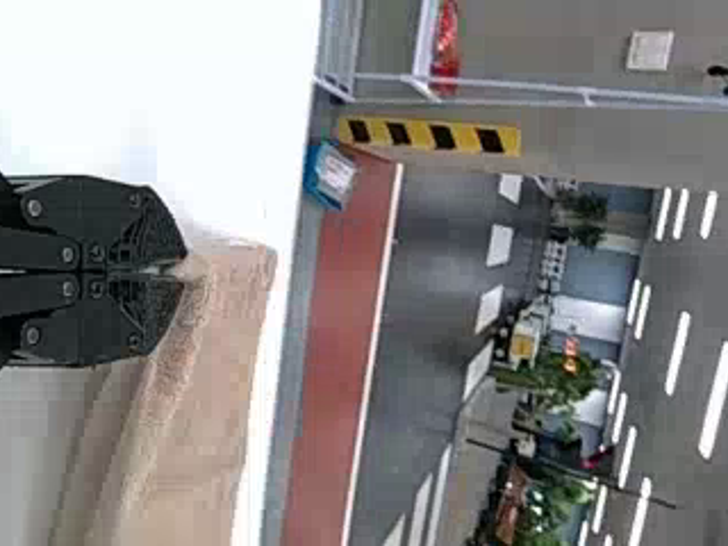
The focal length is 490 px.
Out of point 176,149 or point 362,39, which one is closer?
point 176,149

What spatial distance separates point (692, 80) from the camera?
5.315 feet

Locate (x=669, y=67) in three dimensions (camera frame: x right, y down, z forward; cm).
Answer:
(101.0, -68.1, 164.4)

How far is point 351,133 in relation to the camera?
2148mm

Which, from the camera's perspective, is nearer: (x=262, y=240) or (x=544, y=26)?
(x=262, y=240)

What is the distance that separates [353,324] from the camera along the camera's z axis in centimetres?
280.9

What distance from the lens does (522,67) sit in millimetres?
1832

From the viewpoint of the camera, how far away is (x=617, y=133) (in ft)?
5.62

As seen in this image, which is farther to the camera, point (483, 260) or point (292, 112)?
point (483, 260)

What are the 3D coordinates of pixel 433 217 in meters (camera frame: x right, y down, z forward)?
(0.537, -0.435, 3.866)

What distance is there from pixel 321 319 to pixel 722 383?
489.4cm

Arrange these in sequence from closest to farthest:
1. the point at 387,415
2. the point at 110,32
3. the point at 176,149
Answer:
the point at 110,32
the point at 176,149
the point at 387,415

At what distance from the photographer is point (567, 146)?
1791mm

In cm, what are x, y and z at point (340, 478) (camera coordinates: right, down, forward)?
(-15.0, 127.7, 304.8)

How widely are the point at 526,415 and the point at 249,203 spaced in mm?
9743

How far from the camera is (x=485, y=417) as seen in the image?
7.89m

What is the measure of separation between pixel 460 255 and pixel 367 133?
3.03 metres

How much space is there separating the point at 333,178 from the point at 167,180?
1.70 m

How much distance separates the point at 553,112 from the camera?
1.79m

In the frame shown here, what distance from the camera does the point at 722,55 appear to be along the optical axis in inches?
62.49

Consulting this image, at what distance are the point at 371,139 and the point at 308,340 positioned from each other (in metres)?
0.96

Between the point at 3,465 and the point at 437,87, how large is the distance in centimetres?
179.6

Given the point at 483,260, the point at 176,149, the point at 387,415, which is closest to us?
the point at 176,149
